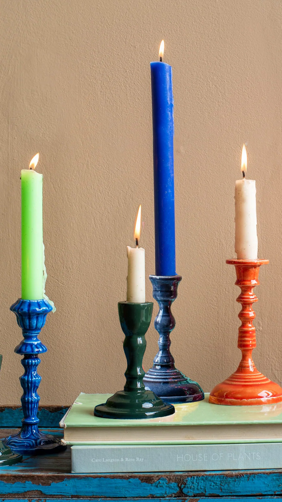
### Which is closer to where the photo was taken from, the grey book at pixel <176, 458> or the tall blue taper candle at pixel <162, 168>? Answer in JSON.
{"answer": "grey book"}

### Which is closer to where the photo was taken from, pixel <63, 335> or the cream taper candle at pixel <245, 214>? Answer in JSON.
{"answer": "cream taper candle at pixel <245, 214>"}

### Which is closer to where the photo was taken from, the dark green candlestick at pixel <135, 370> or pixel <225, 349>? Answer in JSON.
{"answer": "dark green candlestick at pixel <135, 370>"}

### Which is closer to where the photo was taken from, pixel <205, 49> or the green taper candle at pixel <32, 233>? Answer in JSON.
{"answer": "green taper candle at pixel <32, 233>"}

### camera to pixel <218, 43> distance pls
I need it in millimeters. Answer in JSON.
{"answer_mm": 1051}

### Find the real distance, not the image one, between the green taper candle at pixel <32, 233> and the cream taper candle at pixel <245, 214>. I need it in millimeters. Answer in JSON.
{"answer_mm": 229}

